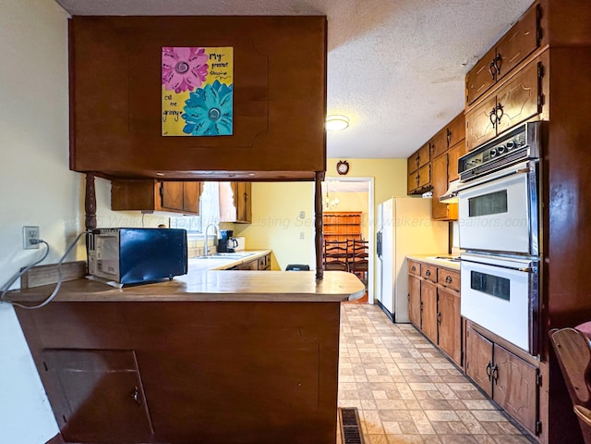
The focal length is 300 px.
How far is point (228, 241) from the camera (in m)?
3.719
